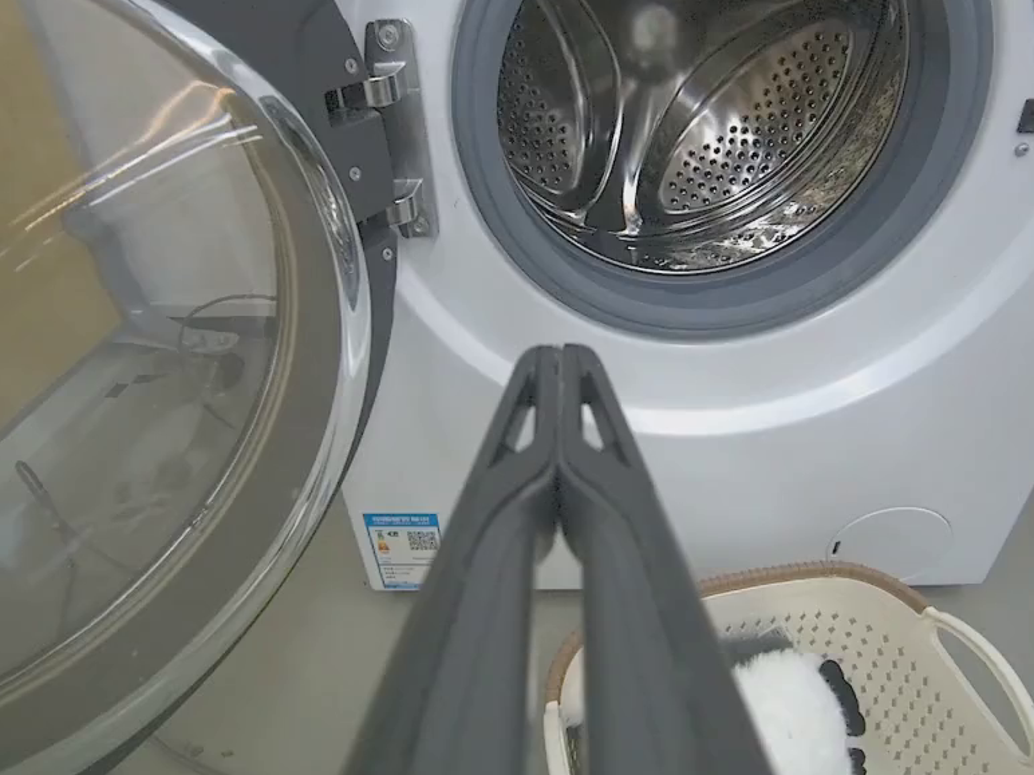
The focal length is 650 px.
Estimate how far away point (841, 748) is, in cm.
44.0
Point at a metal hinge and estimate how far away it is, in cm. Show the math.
Location: (385, 93)
Edges: (372, 22), (401, 234)
Span in pixels = √((401 − 372)² + (234 − 22)²) = 214 px
Physical span ≈ 12.8 cm
Depth = focal length × physical span ÷ span in pixels = 650 × 12.8 ÷ 214 = 38.9 cm
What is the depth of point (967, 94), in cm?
39.9
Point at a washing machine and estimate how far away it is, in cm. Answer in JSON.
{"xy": [820, 240], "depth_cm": 48.2}
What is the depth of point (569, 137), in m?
0.794
